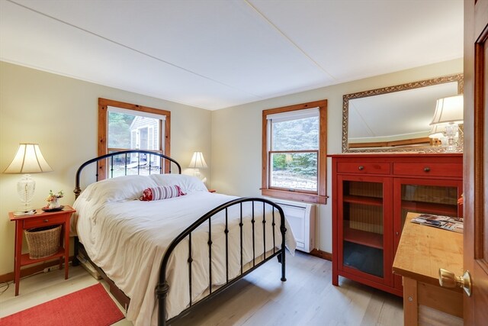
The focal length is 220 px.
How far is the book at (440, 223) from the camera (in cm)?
137.5
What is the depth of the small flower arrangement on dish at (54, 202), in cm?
238.9
